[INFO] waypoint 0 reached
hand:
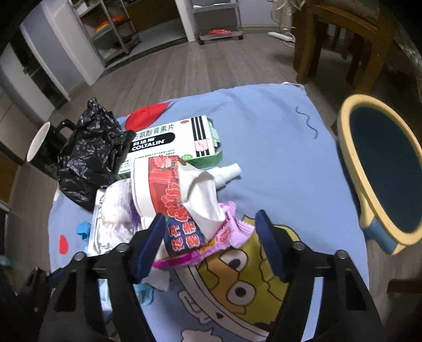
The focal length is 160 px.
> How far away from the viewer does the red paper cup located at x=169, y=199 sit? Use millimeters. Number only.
137
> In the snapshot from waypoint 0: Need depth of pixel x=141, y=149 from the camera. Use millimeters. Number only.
189
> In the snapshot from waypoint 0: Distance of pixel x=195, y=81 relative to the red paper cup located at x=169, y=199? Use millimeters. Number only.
716
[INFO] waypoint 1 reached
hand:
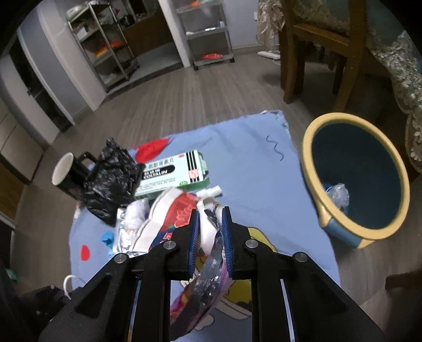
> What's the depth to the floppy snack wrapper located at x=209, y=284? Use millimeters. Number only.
76
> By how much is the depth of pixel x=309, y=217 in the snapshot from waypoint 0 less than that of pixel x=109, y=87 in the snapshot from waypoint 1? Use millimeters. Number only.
1446
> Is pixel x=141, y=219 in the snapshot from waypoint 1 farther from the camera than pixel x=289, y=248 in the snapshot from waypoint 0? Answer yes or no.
yes
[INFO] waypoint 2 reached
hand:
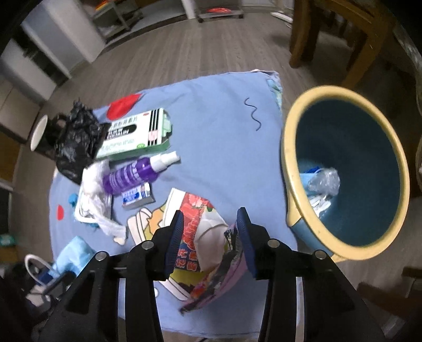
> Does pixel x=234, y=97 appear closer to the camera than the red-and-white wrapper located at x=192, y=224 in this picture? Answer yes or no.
no
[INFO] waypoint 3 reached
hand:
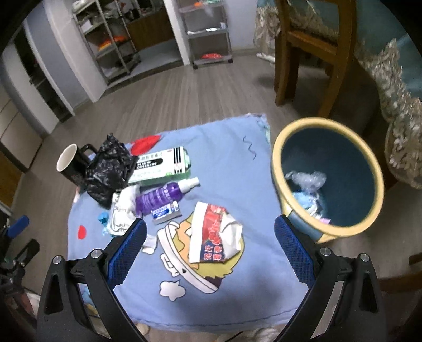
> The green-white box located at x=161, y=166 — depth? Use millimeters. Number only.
311
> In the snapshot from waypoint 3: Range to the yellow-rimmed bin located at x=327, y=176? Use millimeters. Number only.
383
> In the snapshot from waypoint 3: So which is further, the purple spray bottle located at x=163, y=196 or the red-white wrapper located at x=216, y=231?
purple spray bottle
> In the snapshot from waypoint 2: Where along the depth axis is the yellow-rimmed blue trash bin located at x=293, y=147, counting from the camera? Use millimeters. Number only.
167
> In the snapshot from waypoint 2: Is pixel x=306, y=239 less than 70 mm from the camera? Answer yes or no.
no
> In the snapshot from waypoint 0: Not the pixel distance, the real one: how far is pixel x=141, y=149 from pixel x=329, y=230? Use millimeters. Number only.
237
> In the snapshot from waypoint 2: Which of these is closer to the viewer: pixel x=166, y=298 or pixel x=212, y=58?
pixel x=166, y=298
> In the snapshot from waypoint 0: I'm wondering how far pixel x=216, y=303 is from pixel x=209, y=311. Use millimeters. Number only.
13
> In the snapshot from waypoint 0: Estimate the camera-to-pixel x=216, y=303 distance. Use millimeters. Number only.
124
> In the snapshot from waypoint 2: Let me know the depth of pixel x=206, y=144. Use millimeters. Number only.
217
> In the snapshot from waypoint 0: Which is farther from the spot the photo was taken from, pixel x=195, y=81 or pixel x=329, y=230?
pixel x=195, y=81
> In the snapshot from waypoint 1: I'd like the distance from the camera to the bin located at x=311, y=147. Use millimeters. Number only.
226
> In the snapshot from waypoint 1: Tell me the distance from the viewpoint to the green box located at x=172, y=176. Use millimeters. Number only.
263
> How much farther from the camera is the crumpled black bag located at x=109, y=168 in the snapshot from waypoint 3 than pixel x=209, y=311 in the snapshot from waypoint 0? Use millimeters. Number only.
168
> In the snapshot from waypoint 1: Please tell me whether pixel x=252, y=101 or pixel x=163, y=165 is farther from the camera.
pixel x=252, y=101
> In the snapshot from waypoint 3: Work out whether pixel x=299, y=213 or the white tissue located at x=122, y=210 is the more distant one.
white tissue located at x=122, y=210
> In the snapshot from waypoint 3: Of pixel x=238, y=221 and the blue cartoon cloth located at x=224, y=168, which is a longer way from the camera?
blue cartoon cloth located at x=224, y=168
